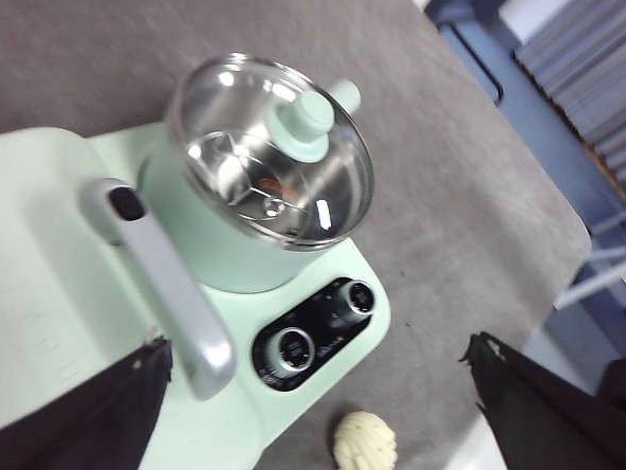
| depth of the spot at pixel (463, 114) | 0.81 m |
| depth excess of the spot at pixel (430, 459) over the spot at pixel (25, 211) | 0.18 m |
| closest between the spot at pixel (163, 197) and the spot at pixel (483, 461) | The spot at pixel (163, 197) |
